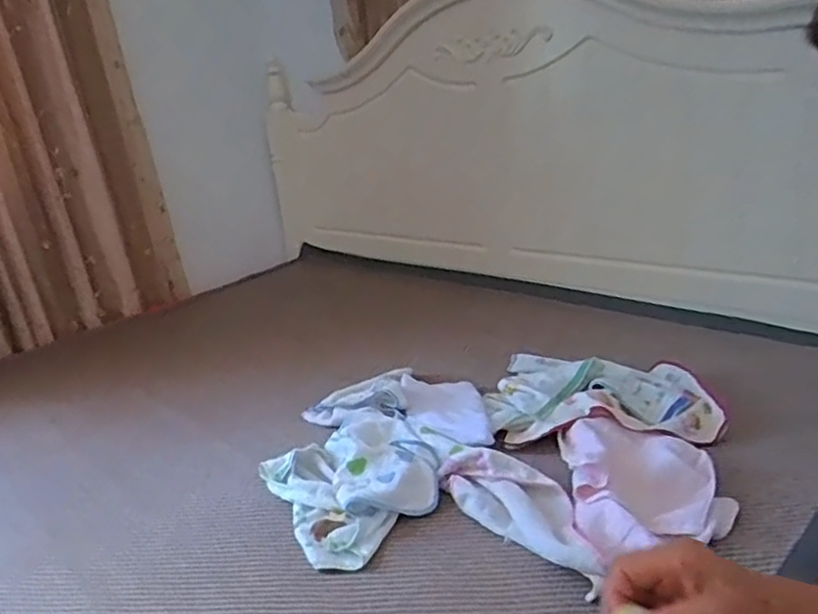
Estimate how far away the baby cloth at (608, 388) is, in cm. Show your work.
Opposite edges: (484, 402), (716, 401)
True span ≈ 41.9 cm
Span in pixels = √((716 - 484)² + (402 - 401)²) = 232 px
Focal length ≈ 630 px
Distance = focal length · true span / span in pixels = 630 · 41.9 / 232 = 113.8 cm
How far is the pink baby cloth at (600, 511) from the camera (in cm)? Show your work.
Opposite edges: (453, 500), (737, 502)
True span ≈ 40.1 cm
Span in pixels = √((737 - 453)² + (502 - 500)²) = 284 px
Distance = focal length · true span / span in pixels = 630 · 40.1 / 284 = 89.0 cm
